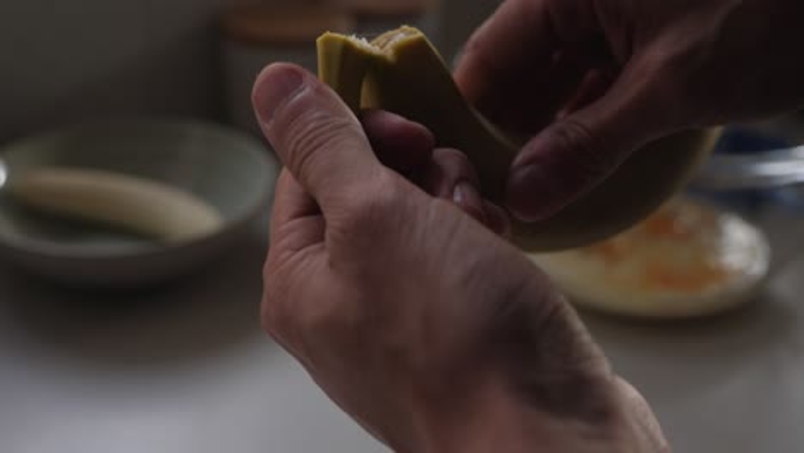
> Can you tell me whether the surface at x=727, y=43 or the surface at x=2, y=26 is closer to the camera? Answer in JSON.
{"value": "surface at x=727, y=43"}
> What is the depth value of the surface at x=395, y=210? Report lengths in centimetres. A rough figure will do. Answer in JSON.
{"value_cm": 54}
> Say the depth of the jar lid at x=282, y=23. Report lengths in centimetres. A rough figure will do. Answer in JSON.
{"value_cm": 98}
